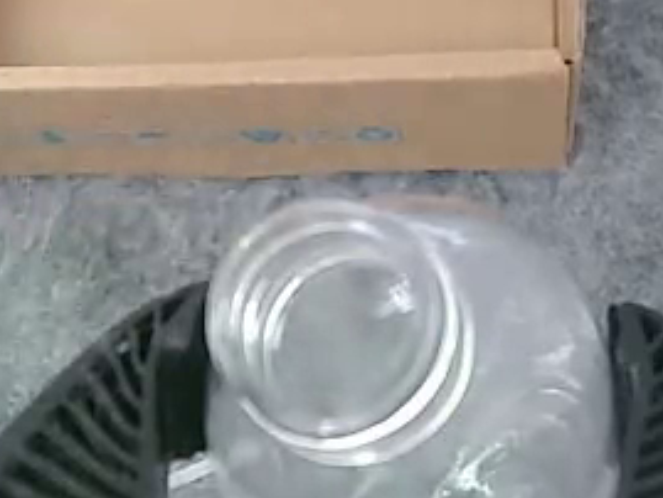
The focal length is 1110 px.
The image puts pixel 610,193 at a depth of 30.6 cm.
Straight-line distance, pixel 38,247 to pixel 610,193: 16.8 cm.
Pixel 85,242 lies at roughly 33.3 cm from the camera.
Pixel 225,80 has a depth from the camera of 27.1 cm.
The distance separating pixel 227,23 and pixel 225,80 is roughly 7.9 cm.
